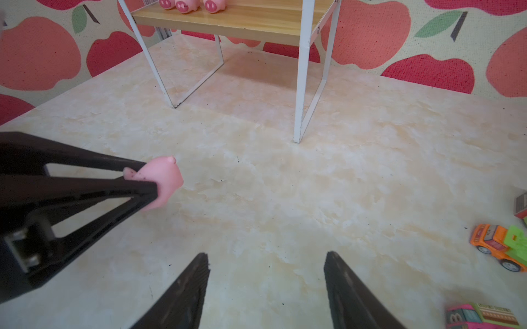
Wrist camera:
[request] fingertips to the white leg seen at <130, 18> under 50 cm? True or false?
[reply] True
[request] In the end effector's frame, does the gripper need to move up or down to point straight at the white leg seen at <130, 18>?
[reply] To aim directly at the white leg seen at <130, 18>, the end effector must shift, in its own frame, up.
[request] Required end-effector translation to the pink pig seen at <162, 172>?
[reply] Move the gripper 8.3 cm left, 0.9 cm up and 6.8 cm forward.
